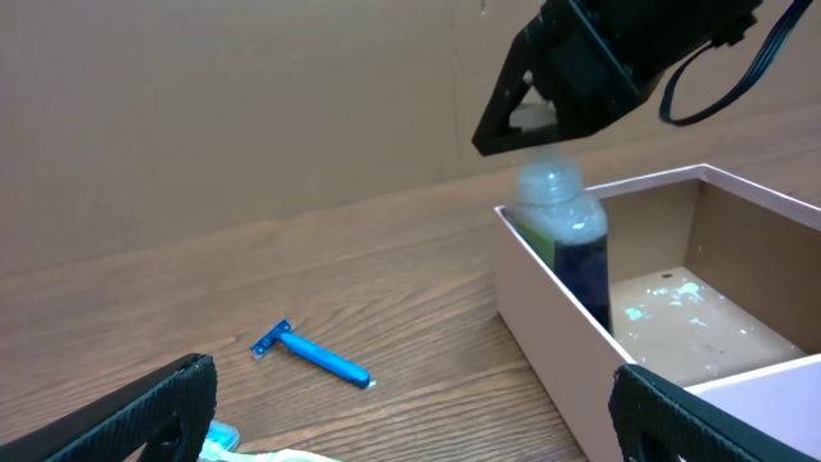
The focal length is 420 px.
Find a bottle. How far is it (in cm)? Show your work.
Location: (559, 217)
Endpoints: (527, 165), (608, 297)
Size in the image = √((608 − 527)² + (297 − 165)²) = 155 px
Actual size ≈ 10.8 cm
Depth = focal length × actual size ÷ size in the image = 420 × 10.8 ÷ 155 = 29.3 cm
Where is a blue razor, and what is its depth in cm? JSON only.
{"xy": [303, 348], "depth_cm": 33.9}
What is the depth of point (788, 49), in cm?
69.4
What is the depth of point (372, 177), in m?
0.61
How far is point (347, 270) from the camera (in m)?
0.46
